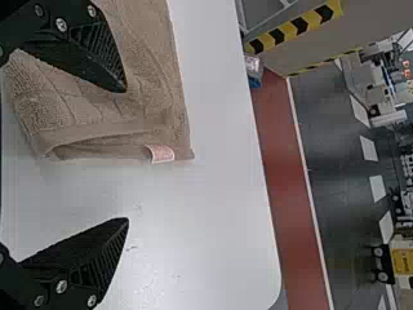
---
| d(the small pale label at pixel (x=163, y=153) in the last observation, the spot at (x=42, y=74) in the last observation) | 0.4 feet |
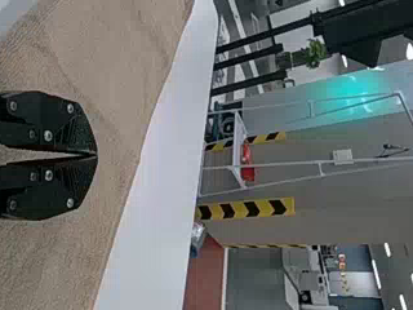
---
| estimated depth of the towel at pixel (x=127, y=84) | 1.0 feet |
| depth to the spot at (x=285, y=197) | 6.7 feet |
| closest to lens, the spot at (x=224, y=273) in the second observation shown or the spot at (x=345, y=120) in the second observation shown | The spot at (x=345, y=120) in the second observation shown |
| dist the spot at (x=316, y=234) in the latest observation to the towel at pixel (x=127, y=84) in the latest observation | 7.6 feet |
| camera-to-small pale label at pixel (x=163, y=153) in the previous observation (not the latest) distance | 1.0 feet |
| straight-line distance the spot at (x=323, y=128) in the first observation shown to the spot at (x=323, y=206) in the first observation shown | 4.0 feet |
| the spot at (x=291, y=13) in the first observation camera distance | 6.6 feet |
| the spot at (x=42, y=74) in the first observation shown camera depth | 0.7 feet |
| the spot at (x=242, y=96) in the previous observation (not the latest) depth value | 1.6 feet |
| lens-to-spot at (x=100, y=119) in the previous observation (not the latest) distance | 0.8 feet |
